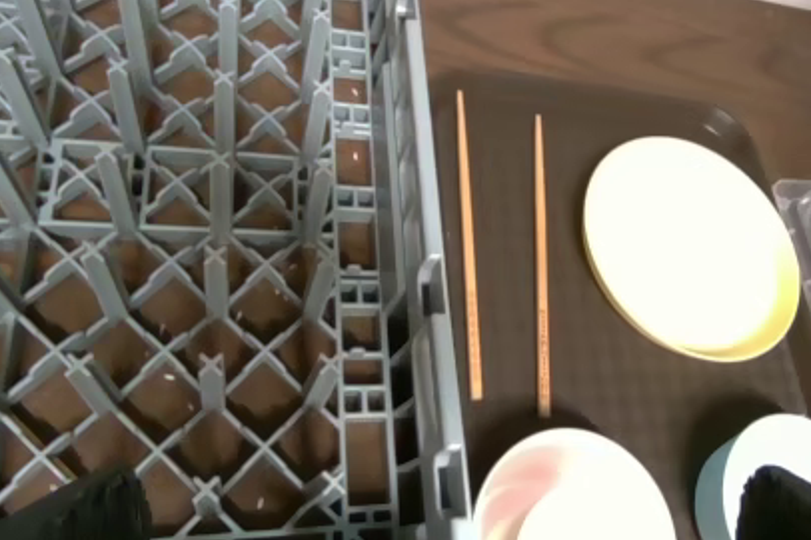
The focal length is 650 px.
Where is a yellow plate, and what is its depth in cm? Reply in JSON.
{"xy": [690, 249], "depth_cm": 50.3}
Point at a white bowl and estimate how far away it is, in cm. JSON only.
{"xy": [574, 519], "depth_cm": 38.6}
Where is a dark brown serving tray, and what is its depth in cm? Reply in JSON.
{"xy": [662, 401], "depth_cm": 44.6}
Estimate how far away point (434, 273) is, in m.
0.33
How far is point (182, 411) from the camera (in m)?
0.35
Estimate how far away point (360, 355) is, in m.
0.39
